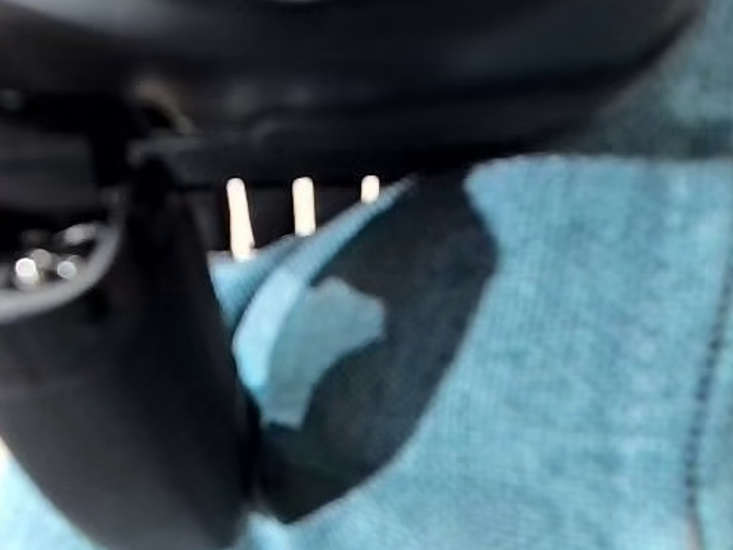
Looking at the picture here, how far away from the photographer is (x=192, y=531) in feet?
0.31

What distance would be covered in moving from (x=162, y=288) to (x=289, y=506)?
0.177 feet

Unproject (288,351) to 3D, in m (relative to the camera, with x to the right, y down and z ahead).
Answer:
(-0.014, 0.014, 0.079)

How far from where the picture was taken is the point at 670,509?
6.5 cm

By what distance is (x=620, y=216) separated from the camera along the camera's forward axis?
2.60 inches

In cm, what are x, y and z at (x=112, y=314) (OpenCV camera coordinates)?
(-3.7, 0.6, 6.2)

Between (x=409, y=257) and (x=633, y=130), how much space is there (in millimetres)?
35

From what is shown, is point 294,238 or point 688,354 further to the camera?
point 294,238

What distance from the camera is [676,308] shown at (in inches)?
2.53

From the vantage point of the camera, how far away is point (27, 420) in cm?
6.7

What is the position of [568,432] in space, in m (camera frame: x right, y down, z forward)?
(0.029, 0.023, 0.068)

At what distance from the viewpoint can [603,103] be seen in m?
0.06

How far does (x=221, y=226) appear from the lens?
0.306 ft

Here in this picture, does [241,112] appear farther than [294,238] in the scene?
No

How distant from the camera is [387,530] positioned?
0.08 meters

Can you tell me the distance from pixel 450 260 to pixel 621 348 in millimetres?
26

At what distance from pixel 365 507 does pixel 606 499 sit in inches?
1.51

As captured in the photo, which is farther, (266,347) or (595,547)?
(266,347)

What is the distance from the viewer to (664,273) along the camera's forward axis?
0.213ft

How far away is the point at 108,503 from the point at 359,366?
0.06 meters
